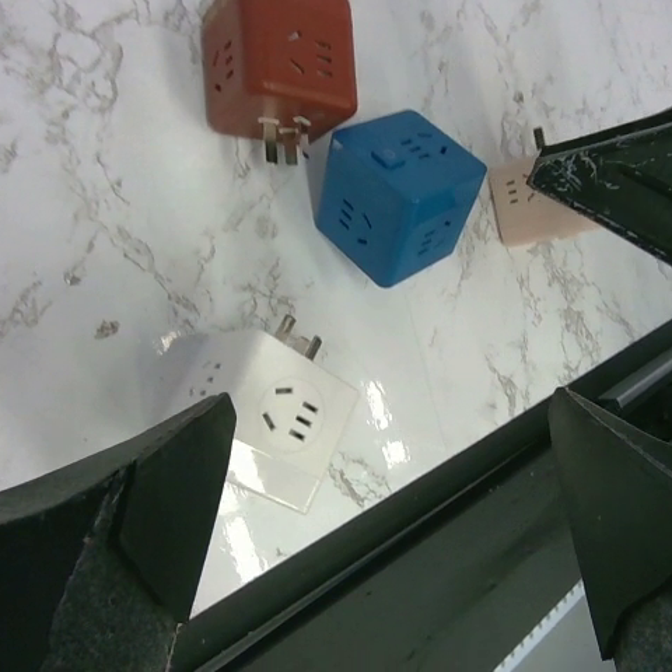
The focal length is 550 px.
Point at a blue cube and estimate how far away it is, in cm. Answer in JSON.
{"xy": [402, 185], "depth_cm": 24.6}
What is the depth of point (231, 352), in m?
0.227
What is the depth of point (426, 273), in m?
0.353
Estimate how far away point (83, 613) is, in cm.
7.9
